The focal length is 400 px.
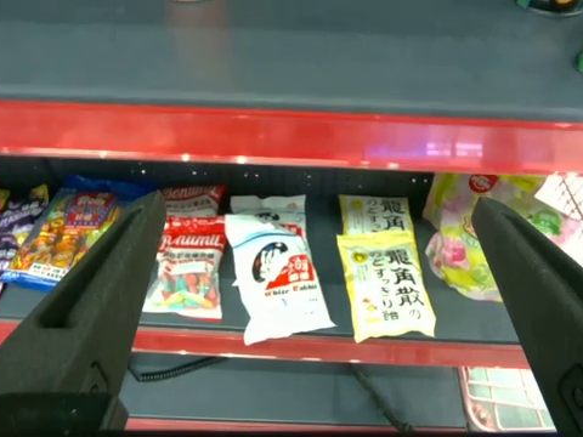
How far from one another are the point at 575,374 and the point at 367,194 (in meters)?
0.63

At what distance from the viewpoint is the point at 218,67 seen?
31.3cm

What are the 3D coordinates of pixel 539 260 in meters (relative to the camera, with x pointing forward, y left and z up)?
(0.097, -0.060, -0.010)

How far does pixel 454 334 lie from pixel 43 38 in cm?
58.6

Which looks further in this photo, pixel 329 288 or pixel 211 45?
pixel 329 288

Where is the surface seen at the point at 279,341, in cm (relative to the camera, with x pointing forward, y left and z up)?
(54.3, 1.5, -16.9)

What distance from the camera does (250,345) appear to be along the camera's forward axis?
544 mm

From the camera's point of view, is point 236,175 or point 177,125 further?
point 236,175

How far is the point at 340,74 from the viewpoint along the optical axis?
1.008ft

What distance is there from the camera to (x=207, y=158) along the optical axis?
0.29 m

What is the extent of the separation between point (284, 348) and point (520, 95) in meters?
0.41

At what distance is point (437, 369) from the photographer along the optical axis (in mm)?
868

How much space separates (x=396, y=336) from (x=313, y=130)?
0.37 m

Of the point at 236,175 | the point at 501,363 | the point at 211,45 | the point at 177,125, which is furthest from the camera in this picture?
the point at 236,175

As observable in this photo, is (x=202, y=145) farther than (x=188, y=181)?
No

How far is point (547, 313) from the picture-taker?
9.0cm

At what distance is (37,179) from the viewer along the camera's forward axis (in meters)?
0.71

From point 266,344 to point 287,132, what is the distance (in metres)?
0.35

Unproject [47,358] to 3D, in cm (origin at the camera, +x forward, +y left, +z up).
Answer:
(7.3, 4.5, -2.6)

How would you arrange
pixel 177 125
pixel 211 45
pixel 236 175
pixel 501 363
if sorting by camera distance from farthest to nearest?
pixel 236 175 > pixel 501 363 > pixel 211 45 > pixel 177 125

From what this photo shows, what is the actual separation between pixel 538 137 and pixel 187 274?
46.2cm

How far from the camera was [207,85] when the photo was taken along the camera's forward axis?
295 mm

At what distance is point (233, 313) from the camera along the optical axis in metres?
0.56
